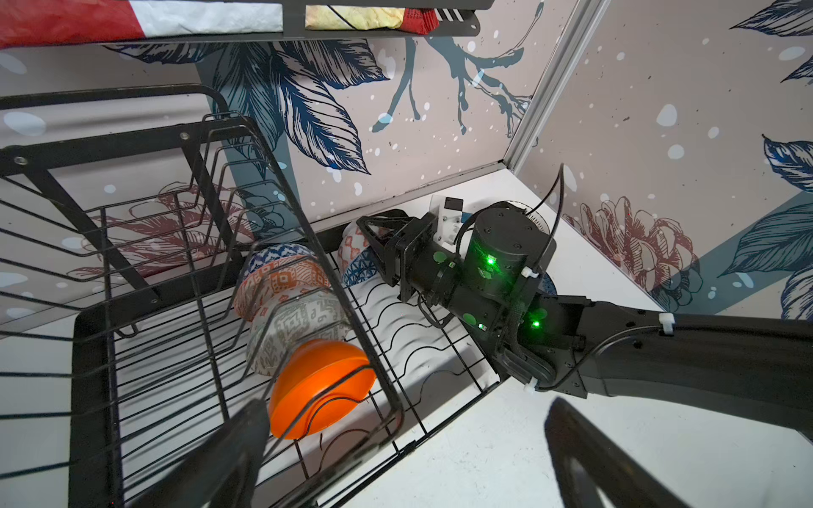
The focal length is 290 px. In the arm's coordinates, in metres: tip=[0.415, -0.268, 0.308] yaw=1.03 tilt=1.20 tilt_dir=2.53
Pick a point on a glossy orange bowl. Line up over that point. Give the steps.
Glossy orange bowl: at (323, 360)
Spot straight below the gripper: (357, 487)
Error right in the picture ≈ -0.047 m
Error up in the picture ≈ 0.082 m
Picture right, in the arm's axes = (cos(yaw), sin(yaw)) = (cos(1.03), sin(1.03)) = (0.515, 0.857)
Picture up, in the arm's axes = (-sin(yaw), cos(yaw)) = (-0.857, 0.515)
Move = error right * picture right + error up * picture up = -0.047 * (0.515, 0.857) + 0.082 * (-0.857, 0.515) = (-0.094, 0.002) m
Target = tip + move = (0.415, -0.268) + (-0.094, 0.002) = (0.321, -0.266) m
Distance to move = sqrt((-0.094)^2 + 0.002^2) = 0.094 m
Lined up before moving (within 0.02 m)? 0.094 >= 0.02, so no
